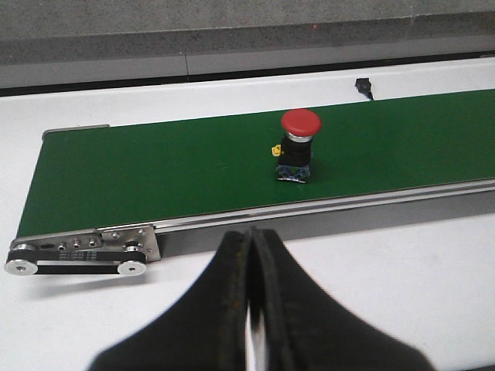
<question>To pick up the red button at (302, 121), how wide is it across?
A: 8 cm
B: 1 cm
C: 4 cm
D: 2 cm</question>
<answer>C</answer>
